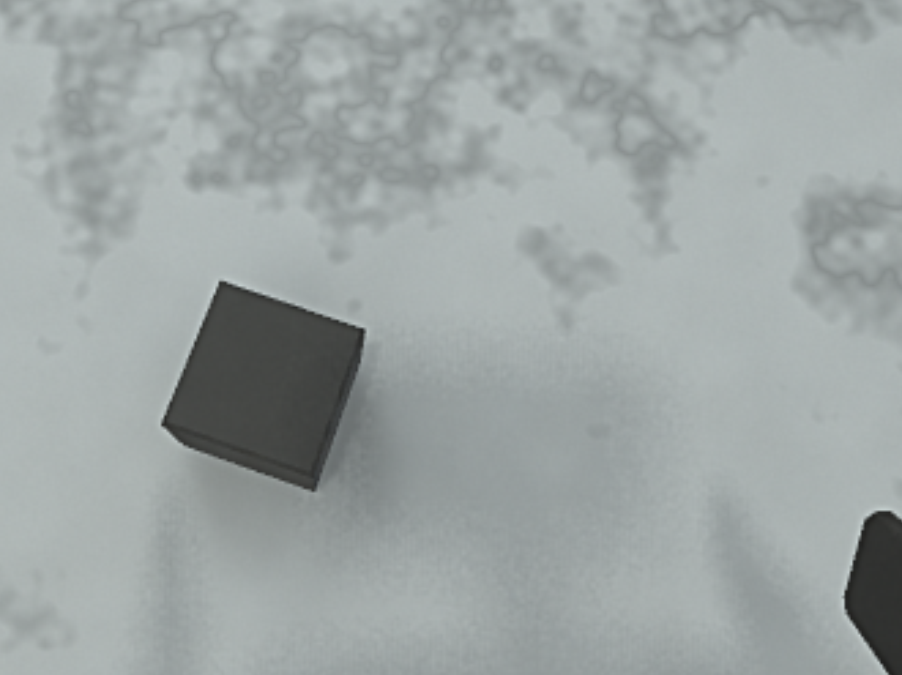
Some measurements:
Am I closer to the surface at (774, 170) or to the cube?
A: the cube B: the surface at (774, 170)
A
